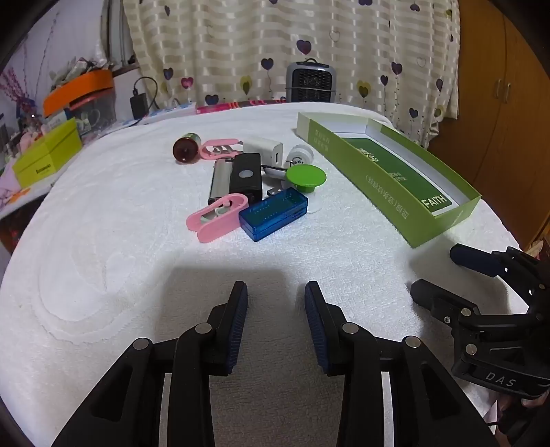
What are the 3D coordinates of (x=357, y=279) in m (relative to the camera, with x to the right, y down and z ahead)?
(0.056, 0.031, 0.131)

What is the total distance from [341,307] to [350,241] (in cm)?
5.6

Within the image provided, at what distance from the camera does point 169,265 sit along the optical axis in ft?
0.44

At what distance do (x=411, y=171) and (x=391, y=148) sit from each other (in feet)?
0.23

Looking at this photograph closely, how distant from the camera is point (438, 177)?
220 mm

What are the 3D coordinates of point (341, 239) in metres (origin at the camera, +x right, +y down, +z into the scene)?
(0.051, 0.005, 0.156)

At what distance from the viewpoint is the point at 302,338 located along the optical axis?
0.10m

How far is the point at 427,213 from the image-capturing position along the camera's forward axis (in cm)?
12.7

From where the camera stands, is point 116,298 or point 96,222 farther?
point 96,222

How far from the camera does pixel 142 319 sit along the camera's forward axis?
0.342ft

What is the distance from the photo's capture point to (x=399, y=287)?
0.412ft

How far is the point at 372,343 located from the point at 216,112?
1.496 ft

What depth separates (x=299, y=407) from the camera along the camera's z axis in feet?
0.26

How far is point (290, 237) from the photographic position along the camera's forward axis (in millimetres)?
156

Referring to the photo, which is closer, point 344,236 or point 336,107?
point 344,236

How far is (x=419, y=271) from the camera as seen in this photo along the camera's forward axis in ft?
0.44

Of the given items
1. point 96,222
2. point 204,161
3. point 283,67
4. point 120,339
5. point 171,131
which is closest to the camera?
point 120,339

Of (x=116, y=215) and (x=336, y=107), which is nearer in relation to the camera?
(x=116, y=215)

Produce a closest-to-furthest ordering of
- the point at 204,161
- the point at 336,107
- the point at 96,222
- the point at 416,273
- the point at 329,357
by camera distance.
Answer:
the point at 329,357
the point at 416,273
the point at 96,222
the point at 204,161
the point at 336,107

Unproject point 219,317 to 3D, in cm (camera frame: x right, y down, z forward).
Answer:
(-2.4, 3.7, 8.6)

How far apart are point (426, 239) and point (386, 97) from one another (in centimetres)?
85.6

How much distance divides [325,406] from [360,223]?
0.459ft
